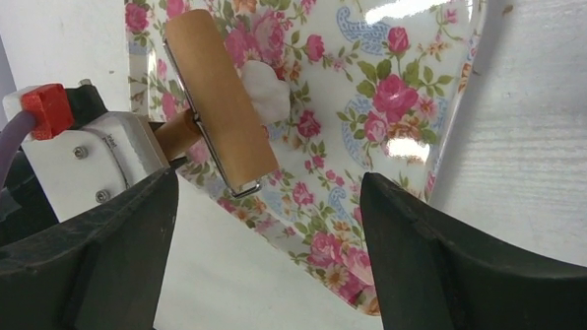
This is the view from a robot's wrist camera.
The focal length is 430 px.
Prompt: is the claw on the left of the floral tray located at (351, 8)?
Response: yes

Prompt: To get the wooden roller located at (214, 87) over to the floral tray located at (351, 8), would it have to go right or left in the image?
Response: right

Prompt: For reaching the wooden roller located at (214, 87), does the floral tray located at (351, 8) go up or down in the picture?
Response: down

